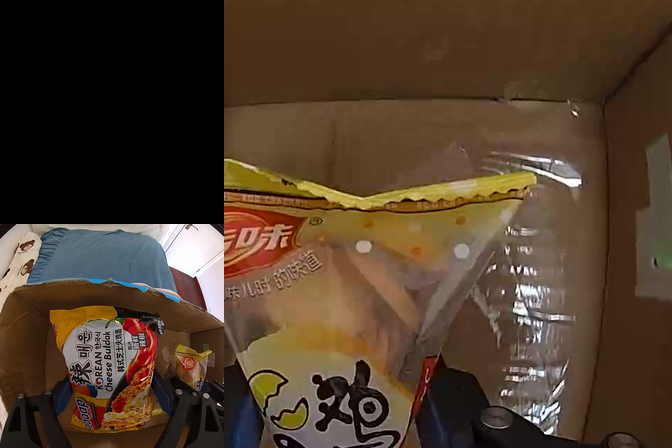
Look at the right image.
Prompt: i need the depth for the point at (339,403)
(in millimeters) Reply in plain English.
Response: Measured from the camera, the point at (339,403) is 82 millimeters away.

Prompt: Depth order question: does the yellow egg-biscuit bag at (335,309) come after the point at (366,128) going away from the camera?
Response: no

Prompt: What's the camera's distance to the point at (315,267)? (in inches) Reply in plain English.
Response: Relative to the camera, the point at (315,267) sits at a depth of 3.3 inches.

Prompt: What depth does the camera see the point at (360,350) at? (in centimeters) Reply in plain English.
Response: In camera coordinates, the point at (360,350) has a depth of 8.3 centimeters.

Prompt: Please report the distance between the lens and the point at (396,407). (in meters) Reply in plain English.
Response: Measured from the camera, the point at (396,407) is 0.086 meters away.

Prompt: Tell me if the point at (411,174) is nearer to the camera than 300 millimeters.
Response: yes

